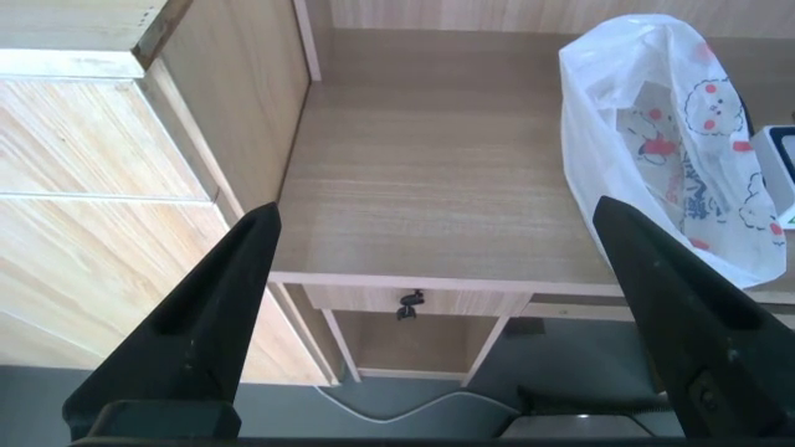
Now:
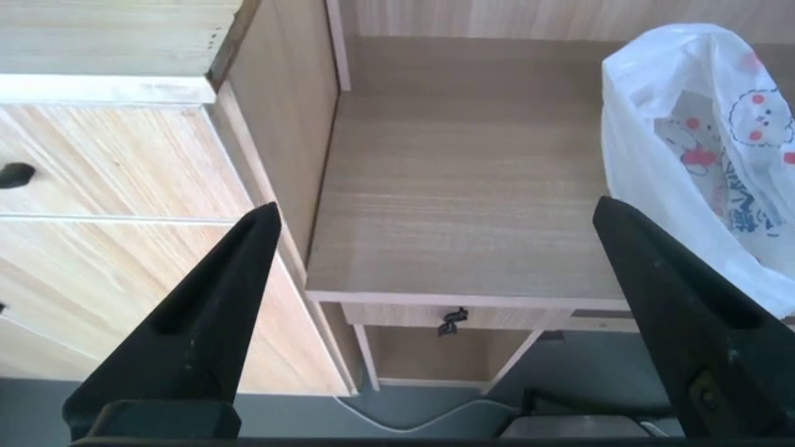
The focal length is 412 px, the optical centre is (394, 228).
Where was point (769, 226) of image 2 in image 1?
[719, 213]
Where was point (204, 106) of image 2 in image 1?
[135, 81]
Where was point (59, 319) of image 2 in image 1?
[34, 302]
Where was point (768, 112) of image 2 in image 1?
[720, 101]
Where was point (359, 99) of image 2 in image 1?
[330, 89]
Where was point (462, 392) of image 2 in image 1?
[442, 384]
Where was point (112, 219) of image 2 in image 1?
[67, 196]
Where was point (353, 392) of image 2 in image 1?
[333, 382]
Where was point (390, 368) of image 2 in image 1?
[369, 358]
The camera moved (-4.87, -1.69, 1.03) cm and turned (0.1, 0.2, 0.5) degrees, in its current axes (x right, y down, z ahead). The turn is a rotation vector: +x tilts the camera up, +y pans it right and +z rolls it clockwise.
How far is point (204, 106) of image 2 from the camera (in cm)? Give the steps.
Match in image 1: (135, 81)
Lens distortion: small
Corrected for the turn = (135, 81) rotated by (-0.1, -0.2, -0.5) degrees = (132, 84)
Disparity in x = 132 - 204 = -72 px
Pixels from centre = 132 - 394 = -262 px
Depth = (focal length * move right - pixels from centre * move ahead) / disparity = (412 * (-4.87) - (-262) * 1.03) / (-72) = (-2006.44 - (-269.86)) / (-72) = -1736.58 / (-72) = 24.1 cm
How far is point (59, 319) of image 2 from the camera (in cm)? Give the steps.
Match in image 1: (34, 302)
Lens distortion: small
Corrected for the turn = (34, 302) rotated by (-0.1, -0.2, -0.5) degrees = (32, 306)
Disparity in x = 32 - 59 = -27 px
Pixels from centre = 32 - 394 = -362 px
Depth = (focal length * move right - pixels from centre * move ahead) / disparity = (412 * (-4.87) - (-362) * 1.03) / (-27) = (-2006.44 - (-372.86)) / (-27) = -1633.58 / (-27) = 60.5 cm
